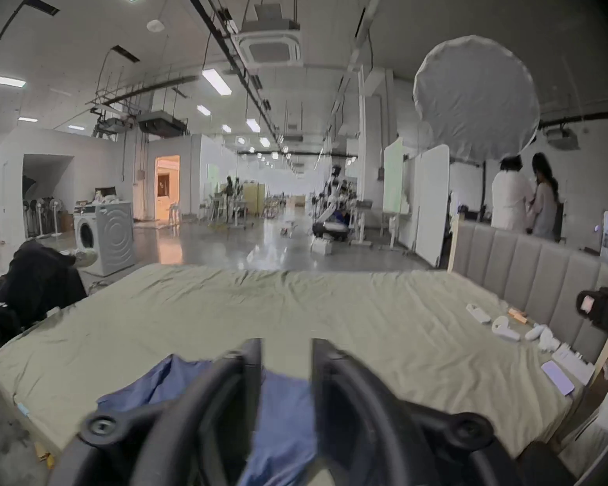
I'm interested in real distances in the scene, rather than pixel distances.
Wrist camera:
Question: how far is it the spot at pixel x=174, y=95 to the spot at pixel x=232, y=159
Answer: 3.27 m

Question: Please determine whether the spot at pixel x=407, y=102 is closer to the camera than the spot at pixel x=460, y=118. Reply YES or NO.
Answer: NO

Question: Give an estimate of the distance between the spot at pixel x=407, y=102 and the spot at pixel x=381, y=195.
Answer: 3.35 m

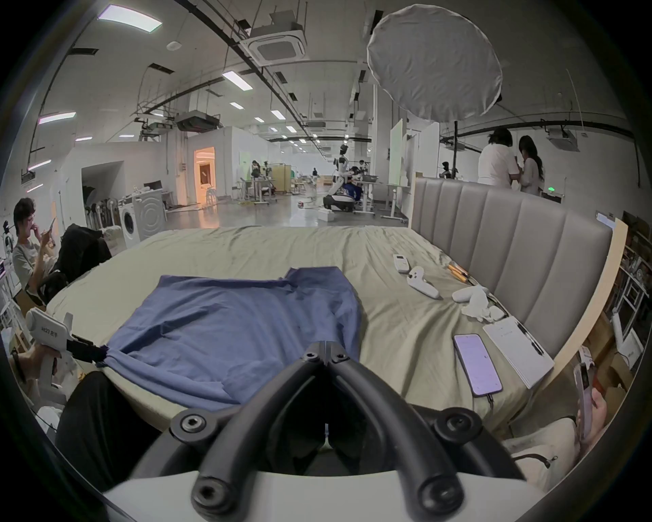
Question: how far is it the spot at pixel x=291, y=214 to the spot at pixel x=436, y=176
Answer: 3.01 m

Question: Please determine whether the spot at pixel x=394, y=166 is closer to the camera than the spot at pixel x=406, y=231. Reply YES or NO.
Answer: NO

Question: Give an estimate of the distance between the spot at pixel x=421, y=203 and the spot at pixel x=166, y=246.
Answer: 1.50 m

